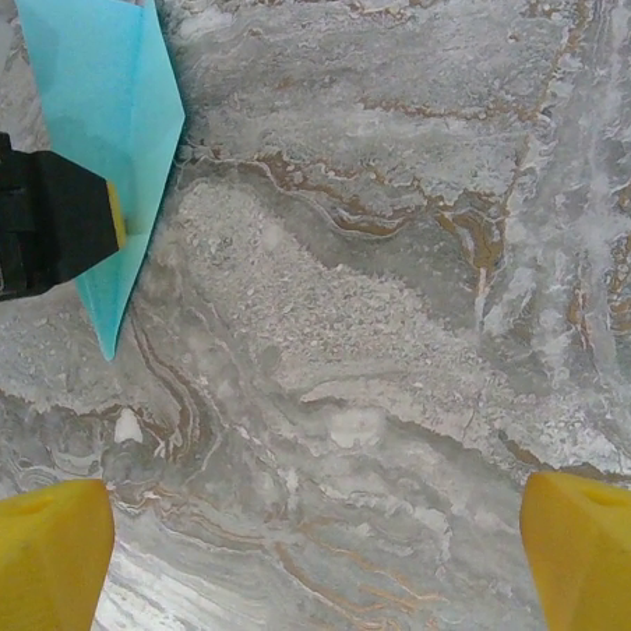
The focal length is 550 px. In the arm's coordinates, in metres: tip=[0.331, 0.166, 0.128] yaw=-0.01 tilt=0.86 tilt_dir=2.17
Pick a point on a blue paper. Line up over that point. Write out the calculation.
Blue paper: pixel (101, 62)
Where the gripper would land: (498, 461)
Gap right in the picture ≈ -0.183 m
Gap up in the picture ≈ 0.209 m
Picture right, in the arm's axes = (cos(yaw), sin(yaw)) = (cos(-0.01), sin(-0.01)) = (1.000, -0.010)
Picture up, in the arm's axes = (-sin(yaw), cos(yaw)) = (0.010, 1.000)
Move = gap right × picture right + gap up × picture up = -0.183 × (1.000, -0.010) + 0.209 × (0.010, 1.000) = (-0.181, 0.211) m
Target = tip + move = (0.331, 0.166) + (-0.181, 0.211) = (0.150, 0.377) m
Distance to move = √((-0.181)² + 0.211²) = 0.278 m
Already lined up (within 0.02 m)? 0.278 ≥ 0.02, so no
